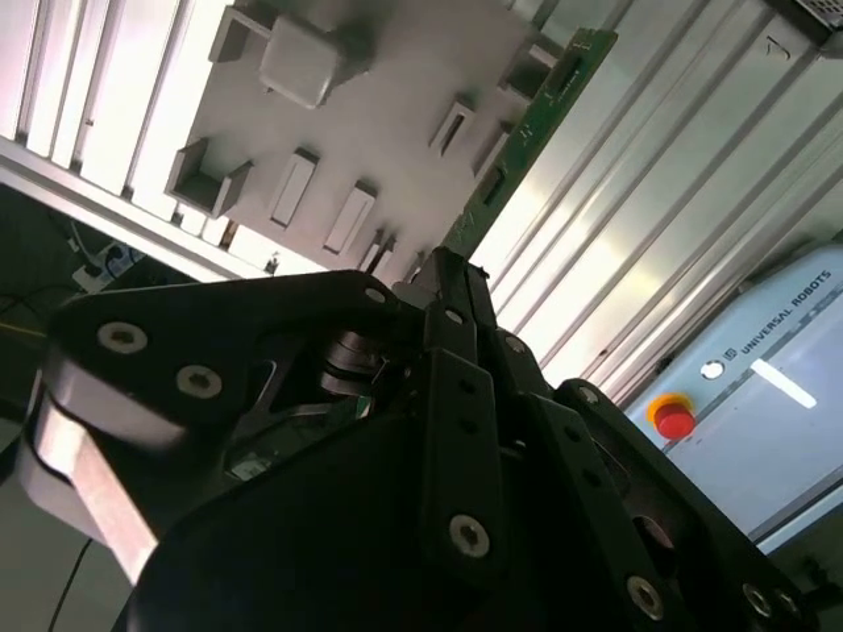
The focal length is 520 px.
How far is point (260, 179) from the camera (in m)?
0.377
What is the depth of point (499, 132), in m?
0.354
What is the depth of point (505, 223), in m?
0.393
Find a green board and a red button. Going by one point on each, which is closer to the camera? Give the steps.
Green board: pixel (478, 216), depth ~ 17.4 cm
Red button: pixel (675, 420), depth ~ 41.2 cm
Depths: 17.4 < 41.2
Closer: green board
